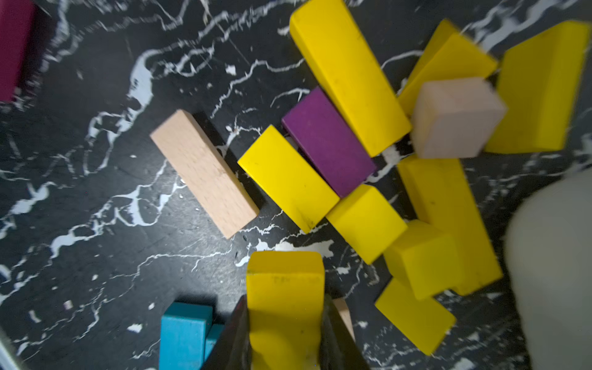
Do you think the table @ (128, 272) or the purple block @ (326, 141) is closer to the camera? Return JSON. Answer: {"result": "purple block"}
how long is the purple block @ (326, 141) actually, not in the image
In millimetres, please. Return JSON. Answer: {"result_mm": 58}
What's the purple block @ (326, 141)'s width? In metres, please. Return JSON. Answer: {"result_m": 0.029}
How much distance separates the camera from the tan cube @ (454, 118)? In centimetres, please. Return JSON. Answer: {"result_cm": 10.1}
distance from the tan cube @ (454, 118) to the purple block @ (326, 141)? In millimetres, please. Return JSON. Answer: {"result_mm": 62}
